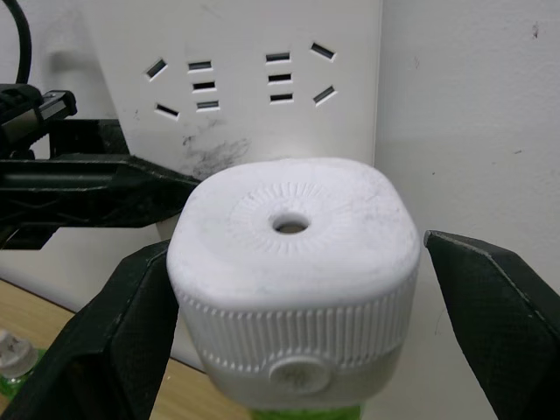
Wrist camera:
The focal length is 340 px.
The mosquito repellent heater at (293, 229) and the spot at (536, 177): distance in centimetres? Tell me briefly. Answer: Going straight from the mosquito repellent heater at (293, 229) to the spot at (536, 177) covers 12.1 centimetres.
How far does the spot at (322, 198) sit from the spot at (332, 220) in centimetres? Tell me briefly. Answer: The distance separating the spot at (332, 220) and the spot at (322, 198) is roughly 0.8 centimetres.
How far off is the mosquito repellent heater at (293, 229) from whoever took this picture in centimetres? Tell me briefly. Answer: In camera coordinates, the mosquito repellent heater at (293, 229) has a depth of 8.4 centimetres.
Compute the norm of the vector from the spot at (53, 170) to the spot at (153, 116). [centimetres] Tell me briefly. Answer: Going straight from the spot at (53, 170) to the spot at (153, 116) covers 3.8 centimetres.
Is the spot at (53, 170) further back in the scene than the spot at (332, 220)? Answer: yes
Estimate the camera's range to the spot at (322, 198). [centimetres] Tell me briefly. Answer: From where the picture was taken, the spot at (322, 198) is about 8.6 centimetres away.
